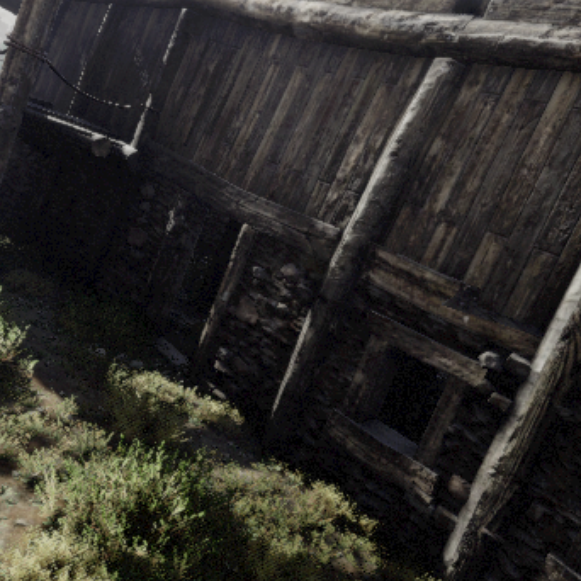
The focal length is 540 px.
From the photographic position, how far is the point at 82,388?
588 centimetres

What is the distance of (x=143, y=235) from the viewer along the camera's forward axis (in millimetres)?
8713

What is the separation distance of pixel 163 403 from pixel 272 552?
2.54 m

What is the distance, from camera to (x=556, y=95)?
520 centimetres

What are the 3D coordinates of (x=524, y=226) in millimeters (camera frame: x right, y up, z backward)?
(2161, 566, -5144)

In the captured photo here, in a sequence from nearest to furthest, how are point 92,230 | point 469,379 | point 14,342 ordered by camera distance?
point 469,379 → point 14,342 → point 92,230

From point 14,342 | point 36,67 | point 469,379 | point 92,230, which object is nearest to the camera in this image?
point 469,379

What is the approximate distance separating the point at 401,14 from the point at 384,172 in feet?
6.17

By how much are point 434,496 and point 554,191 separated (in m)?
3.03

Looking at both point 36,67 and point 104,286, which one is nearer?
point 36,67

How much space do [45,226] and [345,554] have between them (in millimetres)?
8785

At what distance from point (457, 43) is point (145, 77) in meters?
5.57

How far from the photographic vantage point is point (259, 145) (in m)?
7.52

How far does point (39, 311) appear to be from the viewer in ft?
25.0

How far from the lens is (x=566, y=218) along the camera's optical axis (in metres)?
4.93

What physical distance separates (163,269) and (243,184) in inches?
71.8

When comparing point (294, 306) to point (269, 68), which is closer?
point (294, 306)

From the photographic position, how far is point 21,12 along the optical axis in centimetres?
739

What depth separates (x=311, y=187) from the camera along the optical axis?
6806 mm

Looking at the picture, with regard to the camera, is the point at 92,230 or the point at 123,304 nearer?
the point at 123,304

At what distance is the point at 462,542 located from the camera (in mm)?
4729

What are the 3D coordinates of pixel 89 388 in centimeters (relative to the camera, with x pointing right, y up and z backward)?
(-229, -113, -606)

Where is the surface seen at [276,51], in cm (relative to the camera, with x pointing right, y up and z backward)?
(-20, 319, -769)
